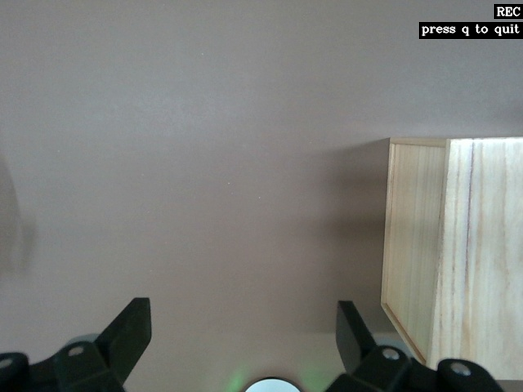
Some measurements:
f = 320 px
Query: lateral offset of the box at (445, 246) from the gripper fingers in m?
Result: 0.249 m right
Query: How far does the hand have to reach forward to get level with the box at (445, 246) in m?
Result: 0.248 m
